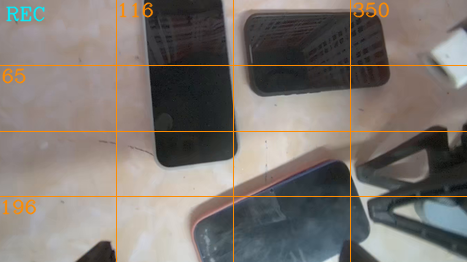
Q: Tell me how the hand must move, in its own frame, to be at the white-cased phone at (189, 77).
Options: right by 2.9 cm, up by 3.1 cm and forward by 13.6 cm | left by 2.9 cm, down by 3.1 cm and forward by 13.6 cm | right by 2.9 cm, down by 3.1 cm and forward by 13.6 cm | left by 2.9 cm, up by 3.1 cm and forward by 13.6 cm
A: left by 2.9 cm, up by 3.1 cm and forward by 13.6 cm
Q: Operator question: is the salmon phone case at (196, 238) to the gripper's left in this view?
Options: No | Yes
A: Yes
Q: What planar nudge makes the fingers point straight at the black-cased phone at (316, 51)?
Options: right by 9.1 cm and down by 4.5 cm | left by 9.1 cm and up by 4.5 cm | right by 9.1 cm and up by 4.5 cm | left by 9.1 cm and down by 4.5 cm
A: right by 9.1 cm and up by 4.5 cm
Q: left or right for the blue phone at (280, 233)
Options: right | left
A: right
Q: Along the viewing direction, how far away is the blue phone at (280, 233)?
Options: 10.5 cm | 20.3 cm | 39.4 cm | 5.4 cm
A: 20.3 cm
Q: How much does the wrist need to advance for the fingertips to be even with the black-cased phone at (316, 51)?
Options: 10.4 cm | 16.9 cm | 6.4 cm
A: 16.9 cm
